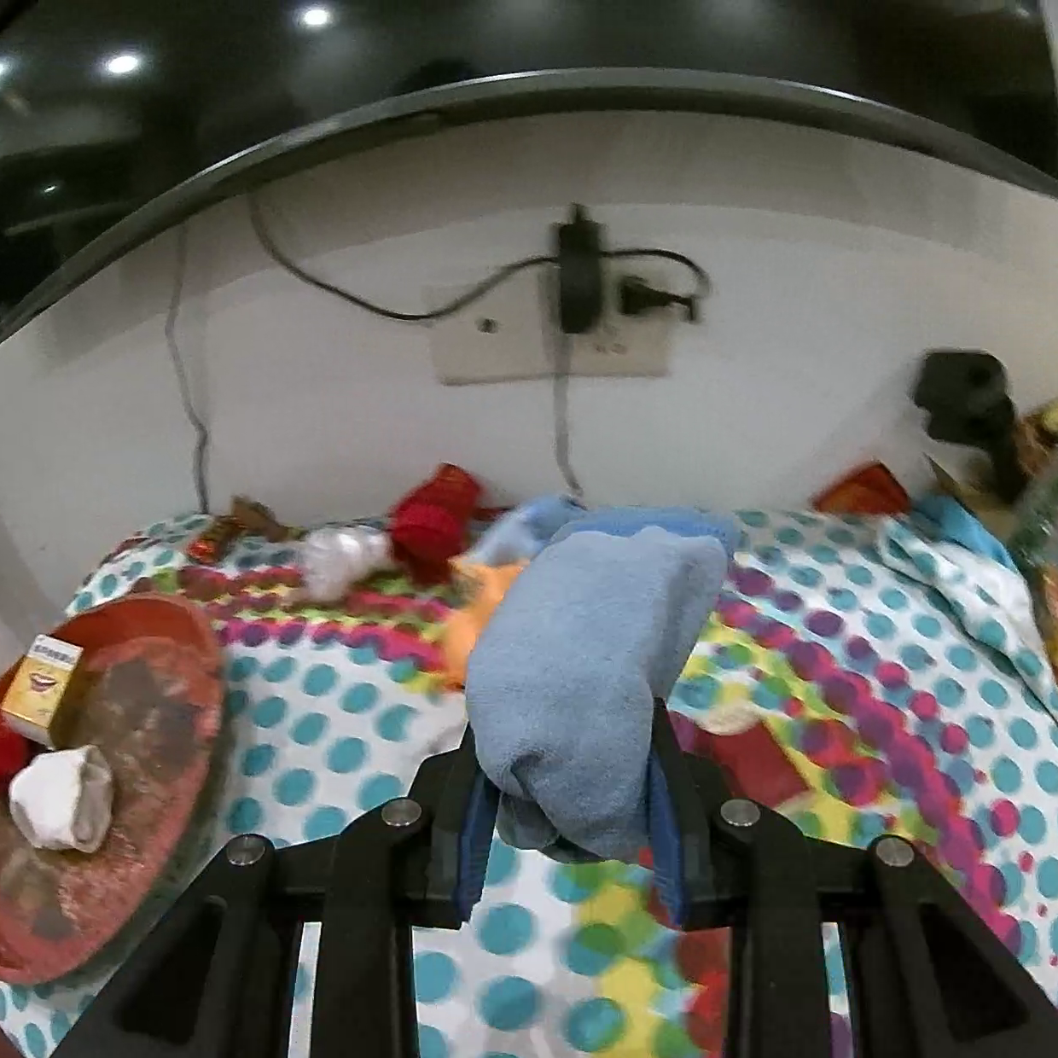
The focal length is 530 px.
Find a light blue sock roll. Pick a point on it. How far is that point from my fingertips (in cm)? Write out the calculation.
Where the fingertips would meet: pixel (573, 724), depth ≈ 12.9 cm
Light blue sock roll: pixel (587, 657), depth ≈ 9.9 cm
Forward = object depth - fingertip depth = 9.9 - 12.9 = -3.0 cm
Right of the fingertips ≈ 0.2 cm
Down from the fingertips ≈ -2.2 cm
Distance = √(forward² + right² + down²) = √((-3.0)² + 0.2² + (-2.2)²) = 3.7 cm
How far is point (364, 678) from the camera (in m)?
0.30
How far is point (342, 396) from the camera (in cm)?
38.6
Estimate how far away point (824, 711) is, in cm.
25.9
